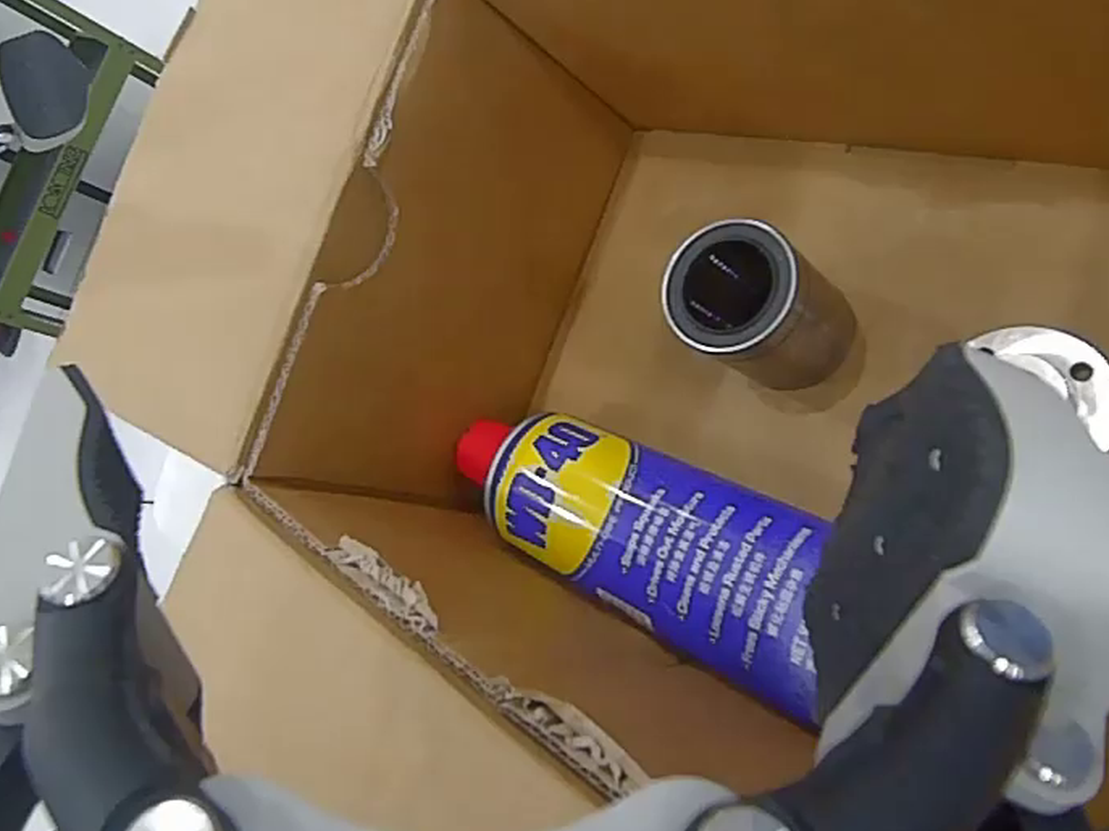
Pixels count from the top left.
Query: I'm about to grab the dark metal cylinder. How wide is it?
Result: 2 in
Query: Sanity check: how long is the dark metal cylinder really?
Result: 3 in
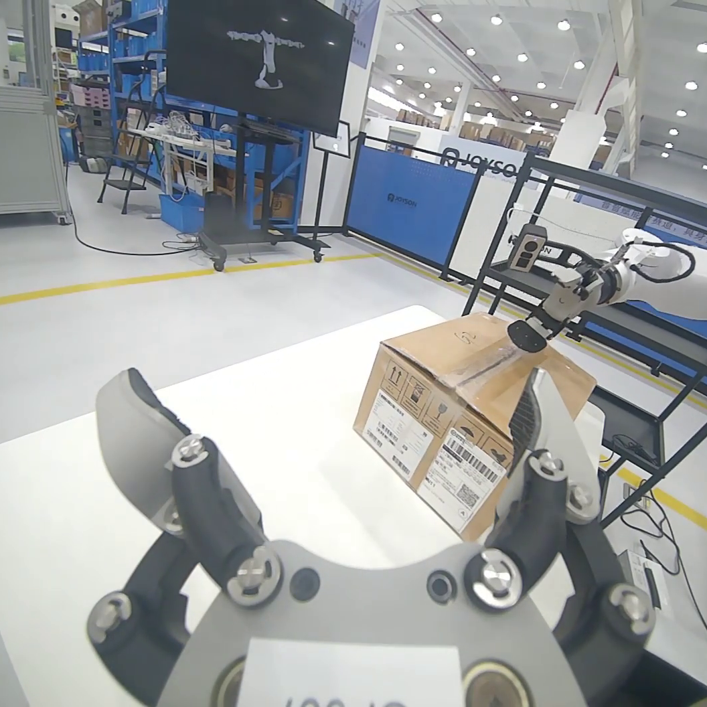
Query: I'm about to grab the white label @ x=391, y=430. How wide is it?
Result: 4 in
